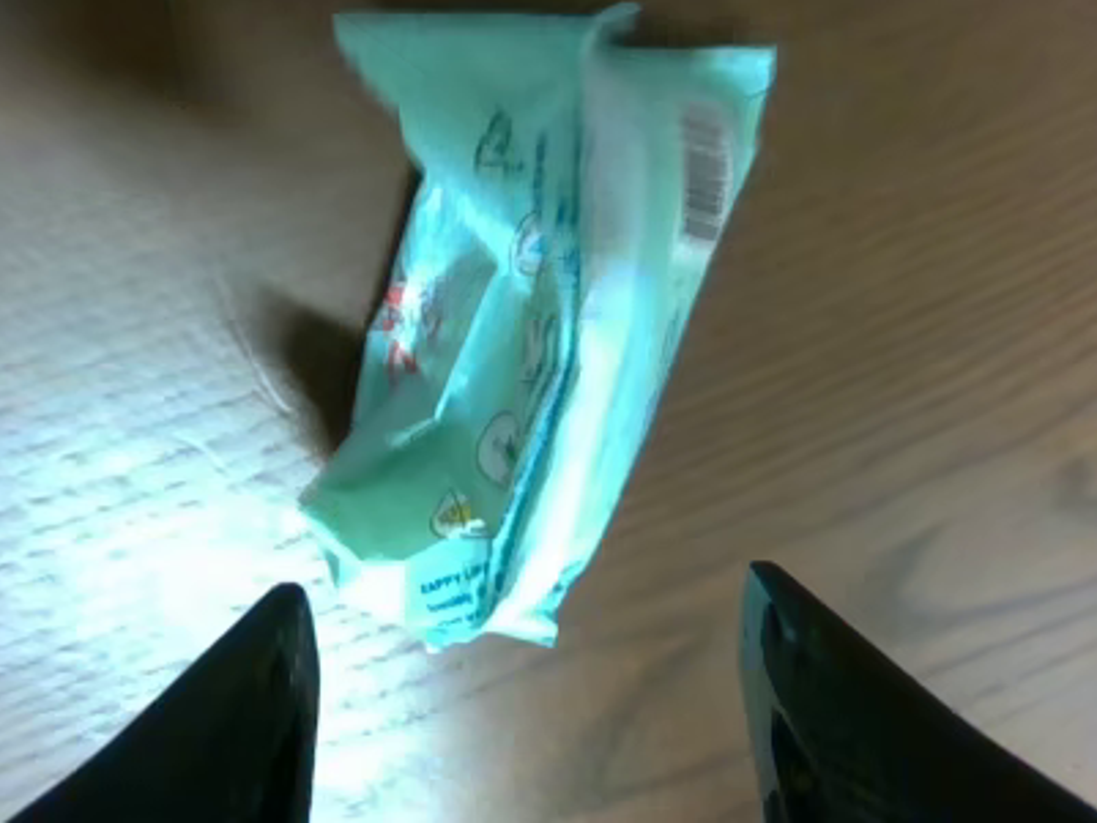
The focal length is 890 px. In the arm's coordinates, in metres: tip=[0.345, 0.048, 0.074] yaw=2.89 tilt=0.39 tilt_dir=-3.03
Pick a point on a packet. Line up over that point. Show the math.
Packet: pixel (439, 485)
Going straight down, the gripper lands at: (381, 445)
Gap right in the image ≈ 0.007 m
Gap up in the image ≈ -0.004 m
Image right, in the arm's axes = (cos(yaw), sin(yaw)) = (cos(2.89), sin(2.89)) = (-0.969, 0.249)
Image up, in the arm's axes = (-sin(yaw), cos(yaw)) = (-0.249, -0.969)
Move = gap right · image right + gap up · image up = 0.007 · (-0.969, 0.249) + (-0.004) · (-0.249, -0.969) = (-0.006, 0.006) m
New position = tip + move = (0.345, 0.048) + (-0.006, 0.006) = (0.339, 0.054) m
Distance to move = √((-0.006)² + 0.006²) = 0.008 m
Lined up already (within 0.02 m)? 0.008 < 0.02, so yes
